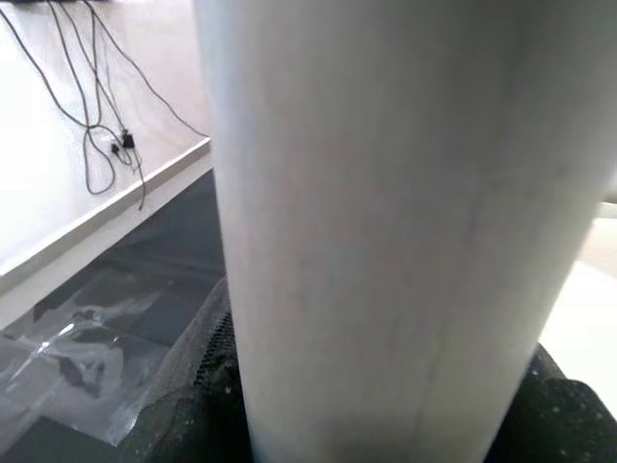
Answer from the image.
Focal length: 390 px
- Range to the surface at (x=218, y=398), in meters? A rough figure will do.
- I'd say 0.06m.
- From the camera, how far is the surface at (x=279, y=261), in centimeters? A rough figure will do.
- Approximately 5cm.
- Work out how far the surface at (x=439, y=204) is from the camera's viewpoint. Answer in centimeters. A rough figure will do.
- About 4cm.
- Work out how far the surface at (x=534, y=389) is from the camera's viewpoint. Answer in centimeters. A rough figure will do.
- 6cm or so.
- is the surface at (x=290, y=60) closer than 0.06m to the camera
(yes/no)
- Yes
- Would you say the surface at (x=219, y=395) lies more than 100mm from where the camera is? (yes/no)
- No
